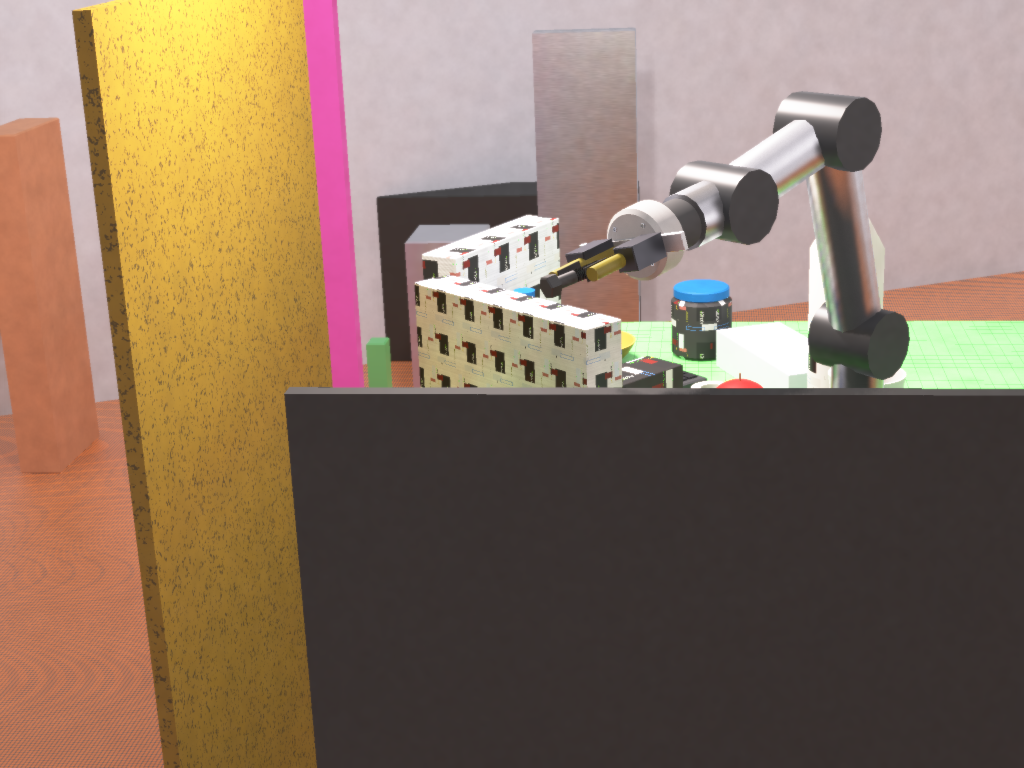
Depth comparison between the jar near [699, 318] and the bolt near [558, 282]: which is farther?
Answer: Looking at the jar near [699, 318] and the bolt near [558, 282], the one further back is the jar.
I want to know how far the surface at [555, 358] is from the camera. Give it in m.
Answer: The distance between the lens and the surface at [555, 358] is 1.75 meters.
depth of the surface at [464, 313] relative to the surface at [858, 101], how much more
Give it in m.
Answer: Along the depth axis, the surface at [464, 313] lies beyond the surface at [858, 101] by 0.30 meters.
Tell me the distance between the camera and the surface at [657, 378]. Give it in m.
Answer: The z-distance from the camera to the surface at [657, 378] is 1.99 meters.
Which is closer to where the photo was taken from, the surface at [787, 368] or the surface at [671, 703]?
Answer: Between the surface at [787, 368] and the surface at [671, 703], the one that comes first in depth is the surface at [671, 703].
